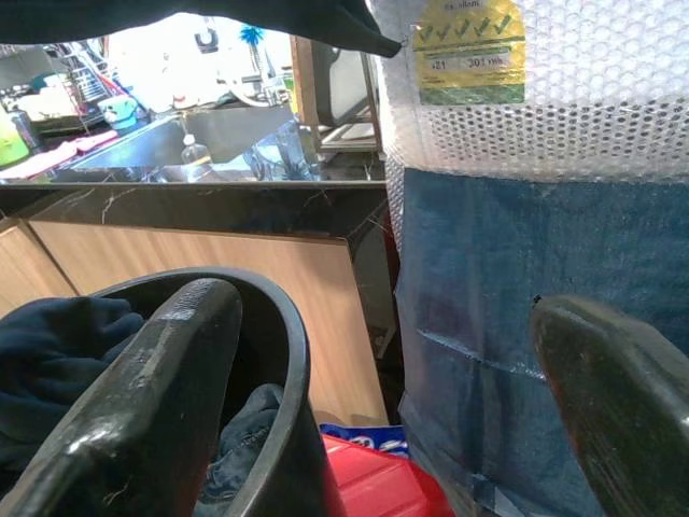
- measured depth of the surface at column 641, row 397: 2.5 inches
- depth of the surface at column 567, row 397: 3.3 inches
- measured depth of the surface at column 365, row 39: 9.9 inches
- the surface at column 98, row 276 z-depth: 42.1 inches
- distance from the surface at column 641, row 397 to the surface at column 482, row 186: 13.3 inches
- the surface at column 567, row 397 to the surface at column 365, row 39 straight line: 9.1 inches
